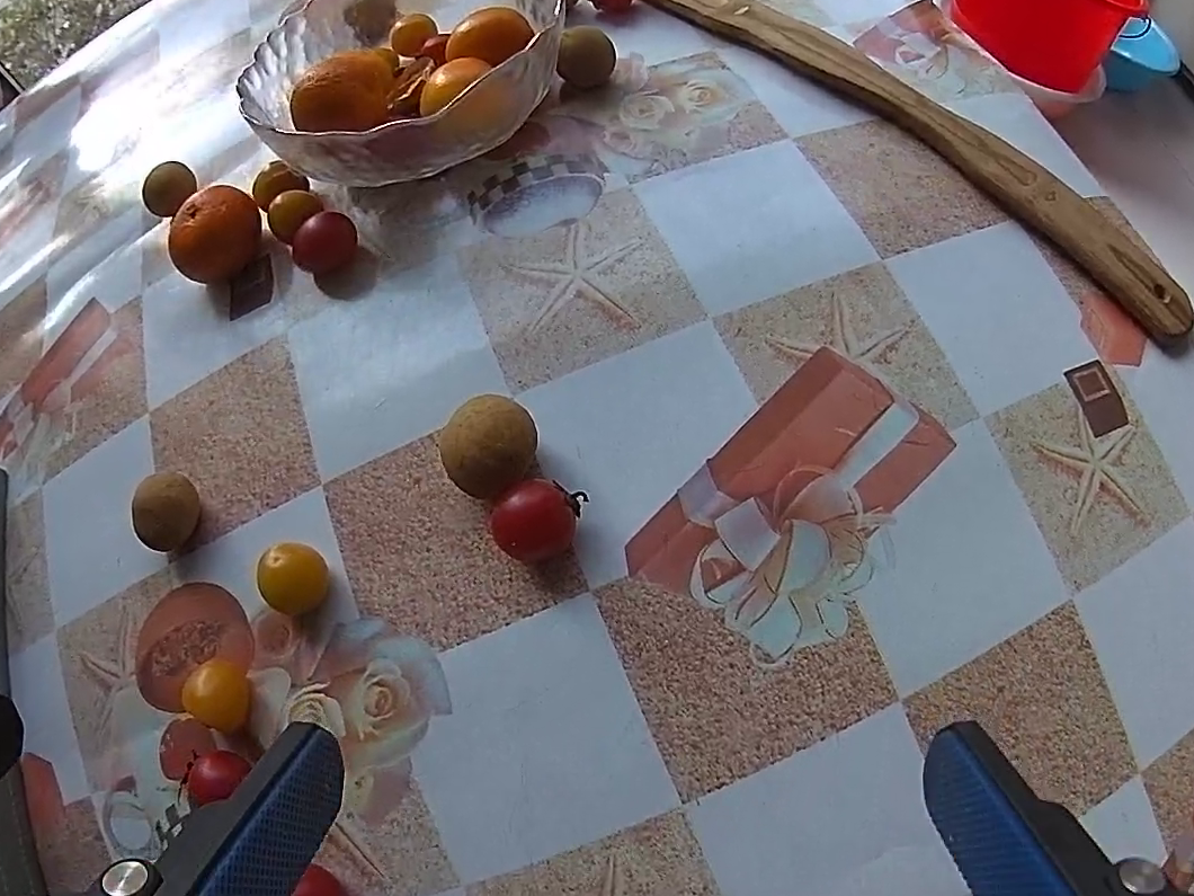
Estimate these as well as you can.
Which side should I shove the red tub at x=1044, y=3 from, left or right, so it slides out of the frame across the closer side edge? left
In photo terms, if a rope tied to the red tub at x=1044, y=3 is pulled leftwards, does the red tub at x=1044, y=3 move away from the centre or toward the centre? toward the centre
